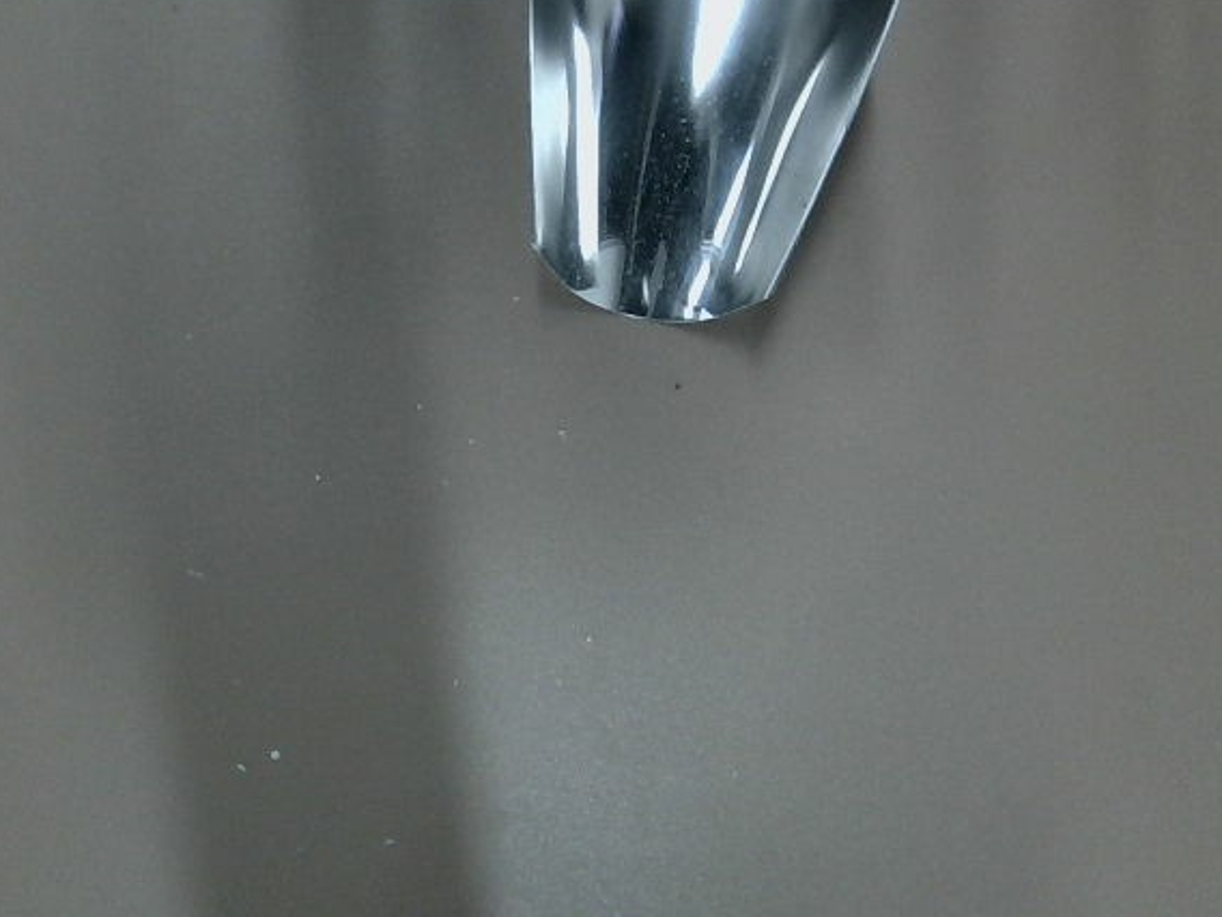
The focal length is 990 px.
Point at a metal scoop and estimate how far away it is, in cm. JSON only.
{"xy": [708, 18], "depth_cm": 27.4}
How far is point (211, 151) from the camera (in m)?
0.296
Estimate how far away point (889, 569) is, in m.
0.304
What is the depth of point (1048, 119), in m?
0.296
